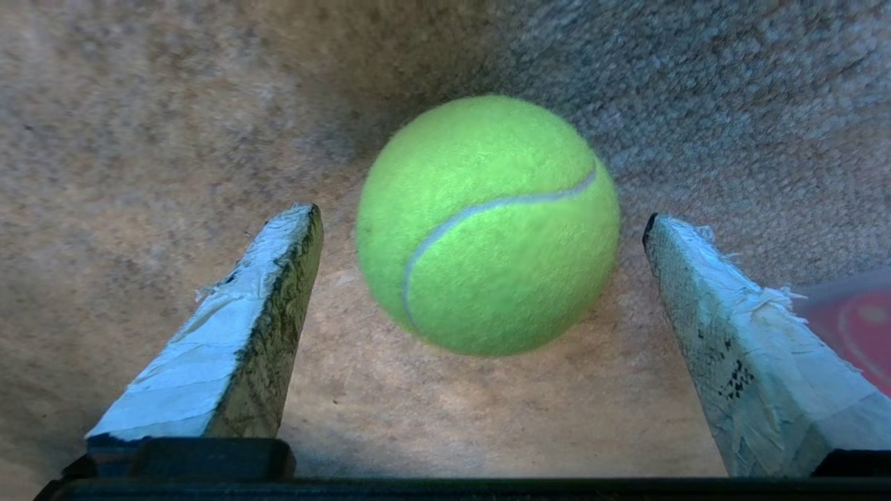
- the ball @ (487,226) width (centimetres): 6.2
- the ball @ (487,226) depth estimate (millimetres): 91
